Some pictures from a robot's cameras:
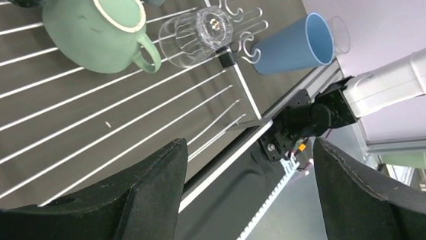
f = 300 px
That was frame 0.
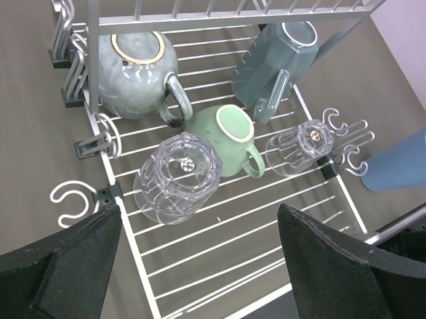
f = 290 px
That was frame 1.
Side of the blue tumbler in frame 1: right.
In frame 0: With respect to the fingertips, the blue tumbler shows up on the right side of the frame.
